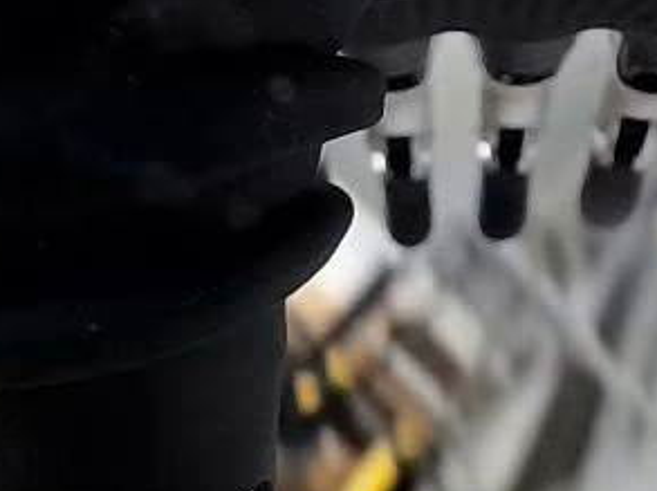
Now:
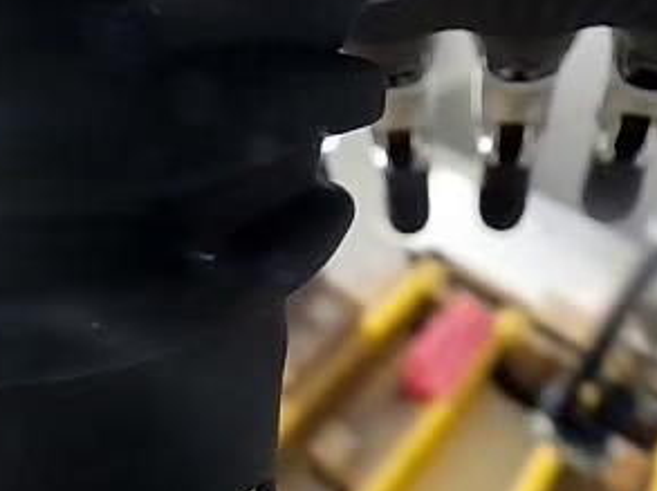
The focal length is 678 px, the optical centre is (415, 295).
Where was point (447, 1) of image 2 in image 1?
on the gripper
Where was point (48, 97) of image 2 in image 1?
on the gripper
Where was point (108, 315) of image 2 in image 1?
on the gripper
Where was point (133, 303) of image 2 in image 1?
on the gripper
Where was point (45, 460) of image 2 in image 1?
on the gripper
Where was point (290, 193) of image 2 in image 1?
on the gripper
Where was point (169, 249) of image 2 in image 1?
on the gripper
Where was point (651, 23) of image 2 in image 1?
on the gripper
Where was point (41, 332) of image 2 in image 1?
on the gripper
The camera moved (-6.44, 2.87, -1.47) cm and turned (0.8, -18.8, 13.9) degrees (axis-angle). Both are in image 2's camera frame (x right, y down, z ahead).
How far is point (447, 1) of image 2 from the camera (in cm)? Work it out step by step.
In image 1: it moves with the camera, so can't triangulate
Estimated depth ≈ 8.7 cm
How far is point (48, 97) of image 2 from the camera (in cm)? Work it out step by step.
In image 1: it moves with the camera, so can't triangulate
Estimated depth ≈ 5.1 cm
